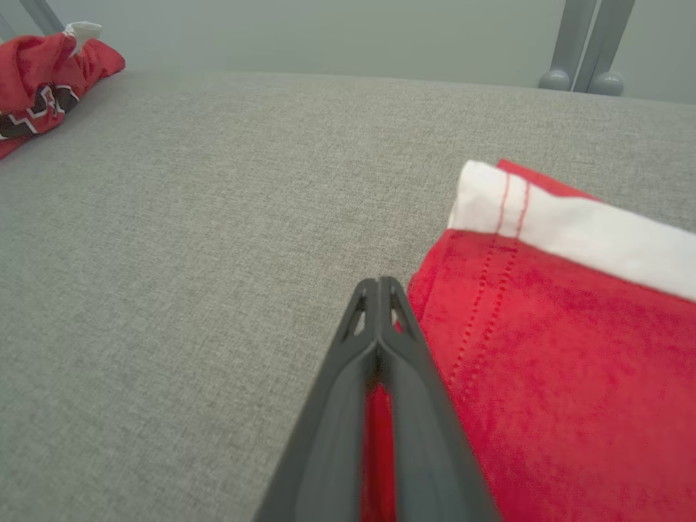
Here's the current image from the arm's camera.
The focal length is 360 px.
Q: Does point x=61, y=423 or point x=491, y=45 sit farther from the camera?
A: point x=491, y=45
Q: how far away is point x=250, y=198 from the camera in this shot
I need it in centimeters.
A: 20.4
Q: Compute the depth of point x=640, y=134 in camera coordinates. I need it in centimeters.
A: 19.3
